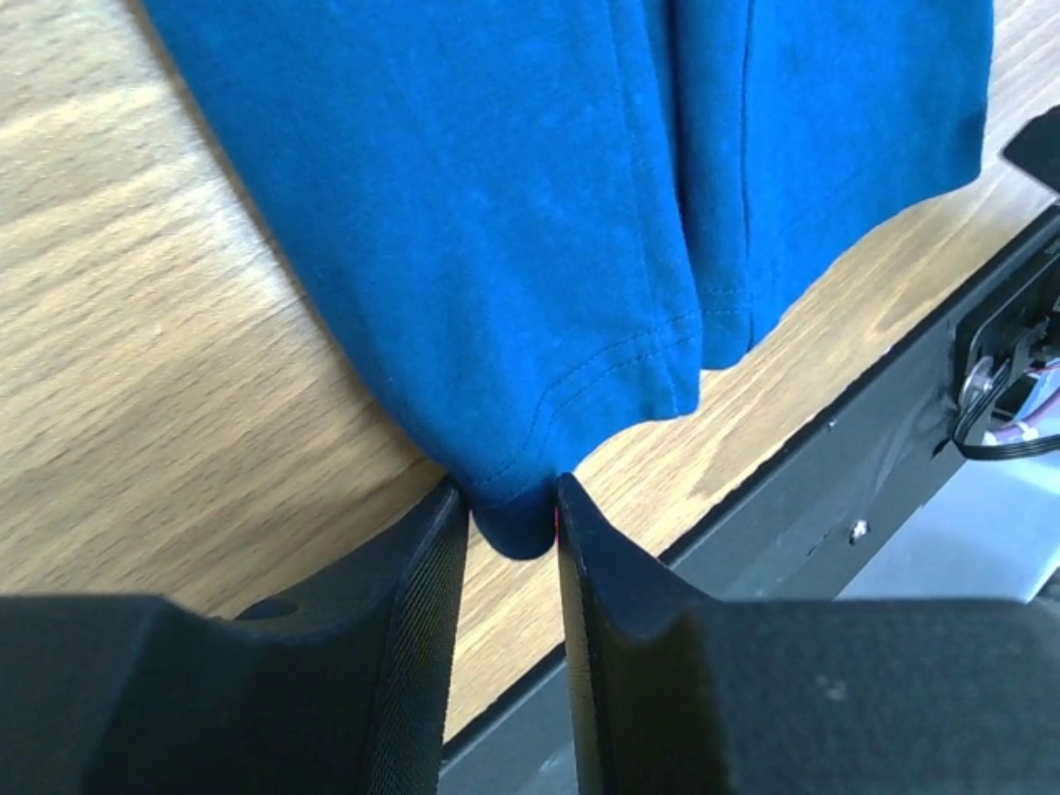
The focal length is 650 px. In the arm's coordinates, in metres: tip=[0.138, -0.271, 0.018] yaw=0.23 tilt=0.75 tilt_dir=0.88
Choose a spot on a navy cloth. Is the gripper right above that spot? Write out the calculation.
Navy cloth: at (547, 207)
Where the gripper would land: (506, 487)
Offset right in the picture ≈ 0.011 m
Offset up in the picture ≈ 0.061 m
Picture right, in the arm's axes = (cos(yaw), sin(yaw)) = (cos(0.23), sin(0.23)) = (0.974, 0.228)
Picture up, in the arm's axes = (-sin(yaw), cos(yaw)) = (-0.228, 0.974)
Move = offset right · picture right + offset up · picture up = 0.011 · (0.974, 0.228) + 0.061 · (-0.228, 0.974) = (-0.003, 0.062) m
New position = tip + move = (0.138, -0.271) + (-0.003, 0.062) = (0.135, -0.209) m
Distance to move = √((-0.003)² + 0.062²) = 0.062 m
Lined up (within 0.02 m)? 0.062 ≥ 0.02, so no
